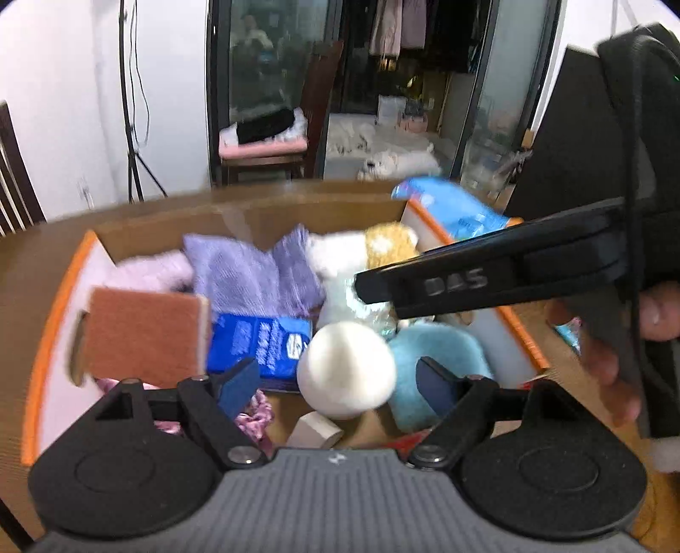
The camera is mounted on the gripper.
What distance separates the spot at 341,173 from the camera?
=> Around 84.9 in.
What distance separates the pale block at 315,432 from the camera?
=> Around 6.6 in.
What distance separates the white ball at 347,368 from the camera?
=> Around 6.7 in.
What distance separates the spot at 453,293 from the camera?
=> Around 4.1 in.
What distance separates the spot at 290,339 from the camera?
=> Around 9.0 in.
What distance separates the spot at 287,209 from the camera?
=> Around 11.4 in.
